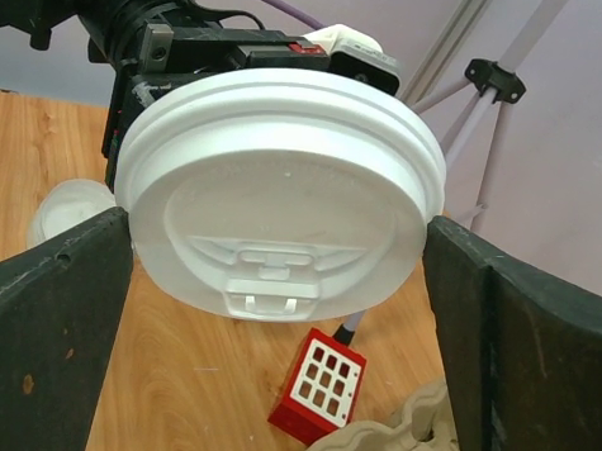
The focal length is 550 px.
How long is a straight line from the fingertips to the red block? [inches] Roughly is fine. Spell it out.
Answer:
fifteen inches
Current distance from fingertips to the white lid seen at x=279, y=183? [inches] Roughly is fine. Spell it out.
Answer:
one inch
